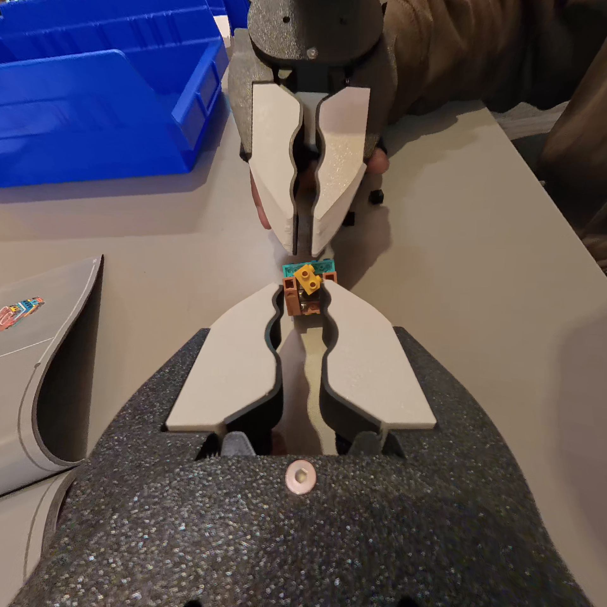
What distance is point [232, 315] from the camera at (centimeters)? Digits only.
10.1
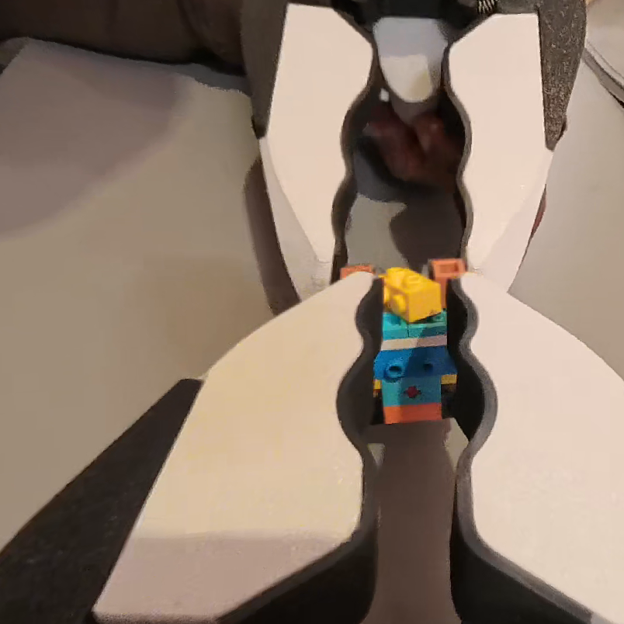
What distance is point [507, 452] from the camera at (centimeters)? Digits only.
8.0
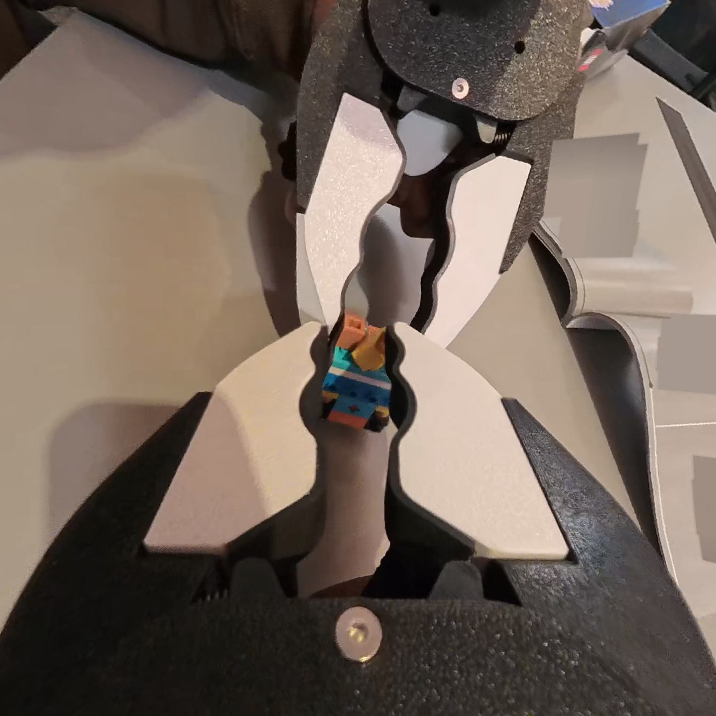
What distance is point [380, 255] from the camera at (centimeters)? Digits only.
23.3
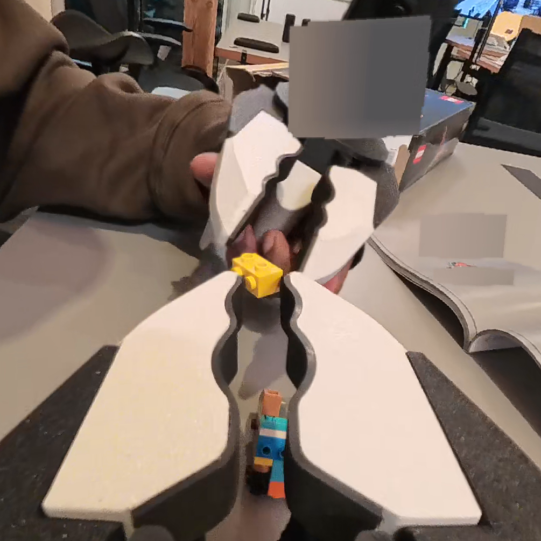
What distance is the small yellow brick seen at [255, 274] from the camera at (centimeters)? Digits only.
14.1
